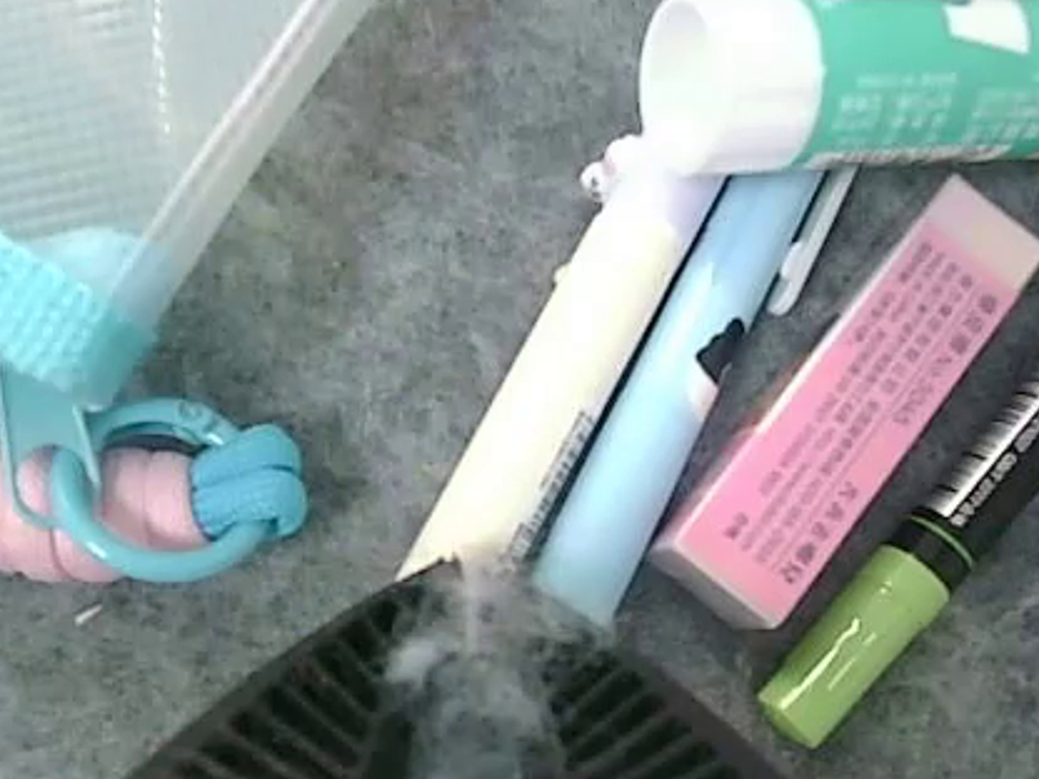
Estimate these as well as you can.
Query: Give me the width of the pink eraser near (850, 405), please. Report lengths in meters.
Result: 0.017 m
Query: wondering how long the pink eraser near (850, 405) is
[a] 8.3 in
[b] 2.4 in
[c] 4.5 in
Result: b
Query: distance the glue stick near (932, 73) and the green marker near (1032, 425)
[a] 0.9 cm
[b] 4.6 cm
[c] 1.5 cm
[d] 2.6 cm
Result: b
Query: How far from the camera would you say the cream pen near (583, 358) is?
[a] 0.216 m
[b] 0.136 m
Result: b
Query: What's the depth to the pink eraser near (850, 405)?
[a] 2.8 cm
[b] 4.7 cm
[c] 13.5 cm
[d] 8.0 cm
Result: c
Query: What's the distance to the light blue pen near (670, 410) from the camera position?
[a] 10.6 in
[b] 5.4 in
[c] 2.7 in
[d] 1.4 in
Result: b
